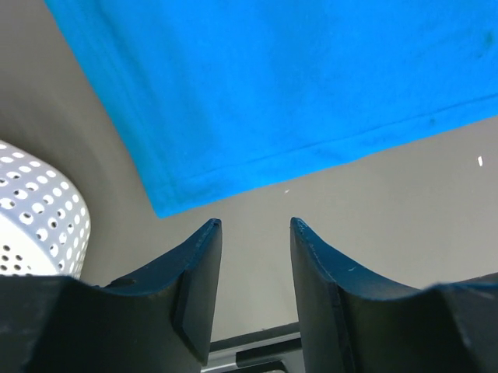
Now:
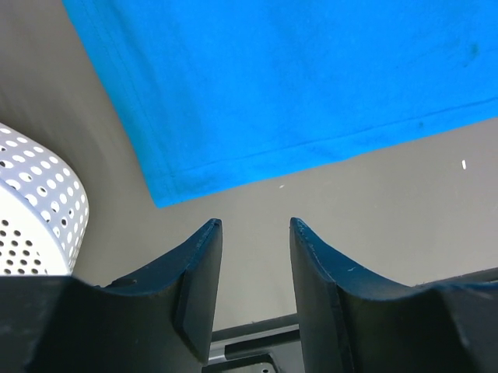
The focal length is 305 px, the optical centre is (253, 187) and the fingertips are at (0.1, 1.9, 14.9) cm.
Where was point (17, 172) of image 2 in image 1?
[11, 189]
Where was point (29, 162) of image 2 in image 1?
[24, 178]
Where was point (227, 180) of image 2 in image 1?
[229, 187]
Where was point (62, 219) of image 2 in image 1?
[61, 235]
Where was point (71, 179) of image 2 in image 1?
[70, 192]
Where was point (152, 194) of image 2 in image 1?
[154, 204]
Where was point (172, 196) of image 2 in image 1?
[174, 205]
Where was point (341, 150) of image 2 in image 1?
[348, 151]
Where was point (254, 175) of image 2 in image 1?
[258, 180]
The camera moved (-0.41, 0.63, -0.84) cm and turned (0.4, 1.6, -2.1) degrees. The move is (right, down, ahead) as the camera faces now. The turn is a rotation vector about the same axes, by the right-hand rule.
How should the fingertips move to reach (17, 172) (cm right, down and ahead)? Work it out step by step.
In image 1: (11, 189)
Lens distortion: small
With the camera's turn undone = (11, 189) rotated by (-0.4, -1.6, 2.1) degrees = (-3, 182)
Parallax in x = -3 - 17 = -20 px
Pixels from centre = -3 - 253 = -256 px
Depth = (focal length * move right - pixels from centre * move ahead) / parallax = (305 * (-0.41) - (-256) * (-0.84)) / (-20) = (-125.05 - 215.04) / (-20) = -340.09 / (-20) = 17.0 cm
Right of the camera ~ -13.3 cm
Down from the camera ~ -0.8 cm
Offset = (right, down, depth) - fingertips = (-13.3, -0.8, 17.0) - (0.1, 1.9, 14.9) = (-13.4, -2.7, 2.1) cm
Between the fingers? no
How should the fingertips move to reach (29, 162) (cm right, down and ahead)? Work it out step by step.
In image 1: (24, 178)
Lens distortion: small
With the camera's turn undone = (24, 178) rotated by (-0.4, -1.6, 2.1) degrees = (11, 171)
Parallax in x = 11 - 29 = -18 px
Pixels from centre = 11 - 253 = -242 px
Depth = (focal length * move right - pixels from centre * move ahead) / parallax = (305 * (-0.41) - (-242) * (-0.84)) / (-18) = (-125.05 - 203.28) / (-18) = -328.33 / (-18) = 18.2 cm
Right of the camera ~ -13.6 cm
Down from the camera ~ -1.5 cm
Offset = (right, down, depth) - fingertips = (-13.6, -1.5, 18.2) - (0.1, 1.9, 14.9) = (-13.7, -3.4, 3.3) cm
Between the fingers? no
